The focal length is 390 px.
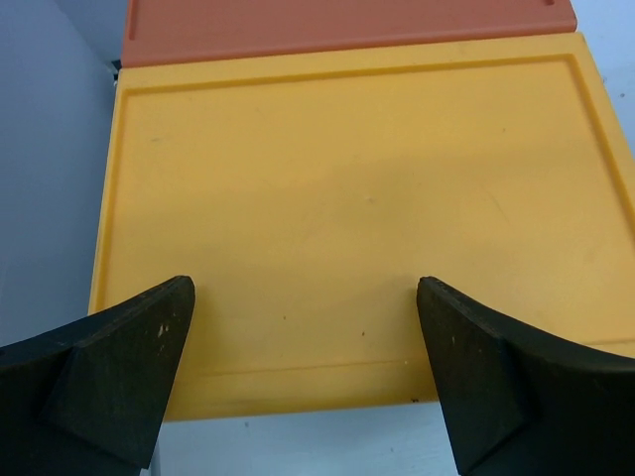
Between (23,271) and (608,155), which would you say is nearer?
(608,155)

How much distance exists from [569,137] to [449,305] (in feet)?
0.38

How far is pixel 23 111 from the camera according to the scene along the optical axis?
0.33m

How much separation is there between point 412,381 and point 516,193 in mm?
91

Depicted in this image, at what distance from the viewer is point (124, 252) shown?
6.41 inches

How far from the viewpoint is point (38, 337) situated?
0.09 m

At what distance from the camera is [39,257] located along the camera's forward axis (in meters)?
0.32

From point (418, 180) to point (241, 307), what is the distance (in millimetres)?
93

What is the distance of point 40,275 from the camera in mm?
316

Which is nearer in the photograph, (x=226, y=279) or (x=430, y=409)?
(x=226, y=279)

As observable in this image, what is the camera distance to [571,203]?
162 mm

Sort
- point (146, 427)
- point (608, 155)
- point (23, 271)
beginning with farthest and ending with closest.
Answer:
point (23, 271) > point (608, 155) > point (146, 427)

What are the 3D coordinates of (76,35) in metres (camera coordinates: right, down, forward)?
(-0.276, -0.237, 0.435)

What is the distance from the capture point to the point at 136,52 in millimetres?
194

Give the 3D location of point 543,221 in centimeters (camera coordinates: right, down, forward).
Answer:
(9.3, -0.9, 16.1)

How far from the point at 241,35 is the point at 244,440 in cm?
32.2

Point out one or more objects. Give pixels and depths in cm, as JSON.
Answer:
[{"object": "orange tier", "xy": [347, 20], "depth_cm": 19.9}, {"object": "yellow tier", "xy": [347, 228], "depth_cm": 16.5}]

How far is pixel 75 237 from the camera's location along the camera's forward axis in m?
0.37
